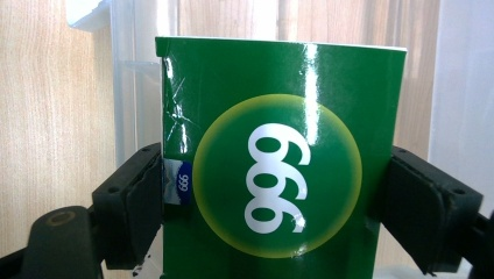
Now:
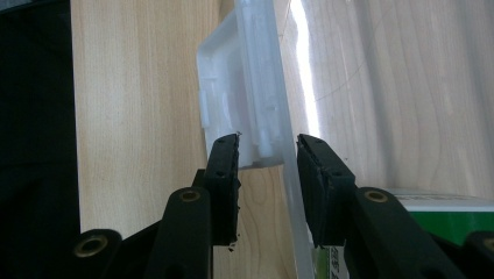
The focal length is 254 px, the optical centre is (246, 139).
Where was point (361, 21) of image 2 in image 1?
out of view
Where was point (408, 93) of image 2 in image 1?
[308, 11]
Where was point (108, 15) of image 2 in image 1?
out of view
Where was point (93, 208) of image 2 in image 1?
out of view
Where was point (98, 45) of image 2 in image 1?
out of view
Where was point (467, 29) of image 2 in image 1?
out of view
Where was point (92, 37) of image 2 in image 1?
out of view
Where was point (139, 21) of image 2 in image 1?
out of view
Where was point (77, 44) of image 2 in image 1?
out of view
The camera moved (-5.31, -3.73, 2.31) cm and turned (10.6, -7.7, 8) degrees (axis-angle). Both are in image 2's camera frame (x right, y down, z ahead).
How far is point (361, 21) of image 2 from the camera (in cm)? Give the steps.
In image 1: out of view, so can't triangulate
Depth by eye ≈ 18.7 cm
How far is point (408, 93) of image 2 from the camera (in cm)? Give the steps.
In image 1: (308, 11)
Lens distortion: small
Without the rotation = (308, 11) rotated by (-10.6, 7.7, -8) degrees = (324, 53)
Parallax in x = 324 - 408 = -84 px
Pixels from centre = 324 - 246 = 78 px
Depth = (focal length × move right - pixels from centre × move ahead) / parallax = (254 × (-5.31) - 78 × 2.31) / (-84) = (-1348.74 - 180.18) / (-84) = -1528.92 / (-84) = 18.2 cm
